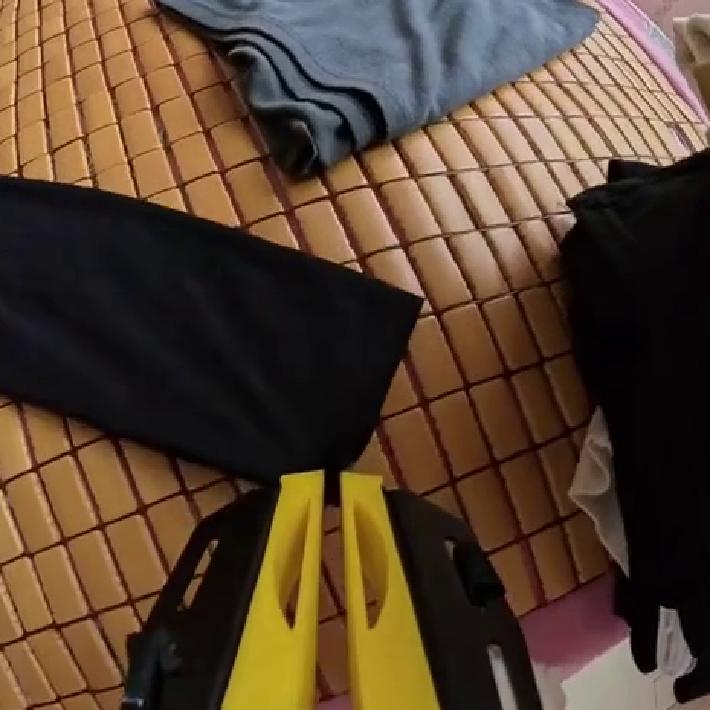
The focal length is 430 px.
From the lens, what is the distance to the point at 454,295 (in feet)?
0.65

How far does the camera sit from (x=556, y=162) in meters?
0.24

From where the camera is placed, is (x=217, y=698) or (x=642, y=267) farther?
(x=642, y=267)

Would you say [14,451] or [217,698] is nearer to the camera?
[217,698]

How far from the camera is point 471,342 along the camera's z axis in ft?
0.64

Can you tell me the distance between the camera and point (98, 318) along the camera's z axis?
0.17m

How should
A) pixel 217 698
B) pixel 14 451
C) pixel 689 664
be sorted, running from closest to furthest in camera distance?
pixel 217 698
pixel 689 664
pixel 14 451

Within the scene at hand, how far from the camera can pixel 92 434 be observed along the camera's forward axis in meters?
0.17

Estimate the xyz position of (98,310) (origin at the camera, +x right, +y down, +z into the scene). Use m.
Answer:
(-0.112, -0.025, 0.173)

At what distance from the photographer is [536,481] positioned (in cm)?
18.3

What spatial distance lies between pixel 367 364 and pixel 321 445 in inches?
1.54

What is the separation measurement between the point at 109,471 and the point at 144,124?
0.609ft

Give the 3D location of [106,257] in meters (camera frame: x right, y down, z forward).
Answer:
(-0.112, -0.051, 0.179)

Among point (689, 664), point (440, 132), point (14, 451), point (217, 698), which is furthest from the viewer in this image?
point (440, 132)

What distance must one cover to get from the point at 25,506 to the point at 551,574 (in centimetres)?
25.5

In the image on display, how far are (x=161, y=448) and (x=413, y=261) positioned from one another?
5.49 inches

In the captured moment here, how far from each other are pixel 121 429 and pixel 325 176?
0.497ft

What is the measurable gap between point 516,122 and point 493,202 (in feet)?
0.24

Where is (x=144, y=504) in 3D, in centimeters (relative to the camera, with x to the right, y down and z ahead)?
(-9.1, 6.0, 16.1)

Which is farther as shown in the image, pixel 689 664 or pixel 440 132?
pixel 440 132

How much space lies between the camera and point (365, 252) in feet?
0.65

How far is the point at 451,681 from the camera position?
2.07 inches

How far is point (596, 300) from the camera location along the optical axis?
0.18 metres
